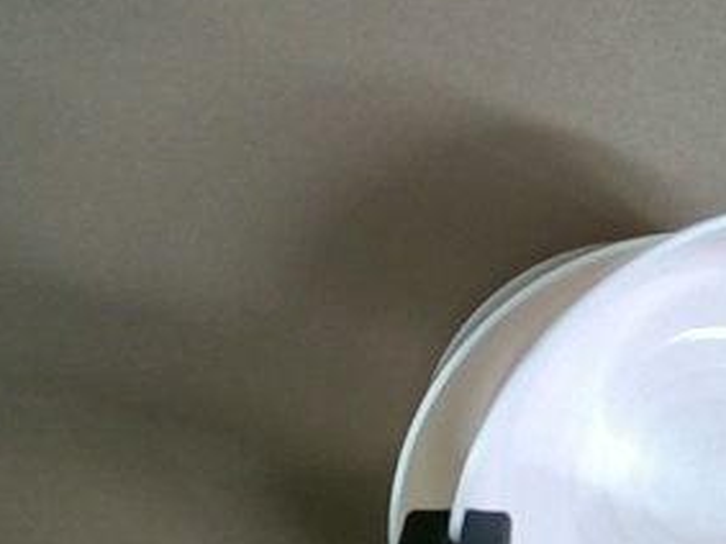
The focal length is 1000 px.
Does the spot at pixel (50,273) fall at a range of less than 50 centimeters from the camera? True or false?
true
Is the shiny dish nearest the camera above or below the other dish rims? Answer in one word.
Above
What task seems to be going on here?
The gripper seems to be stacking or unstacking round white dishes.
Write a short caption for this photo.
Gripper at a stack of white dishes
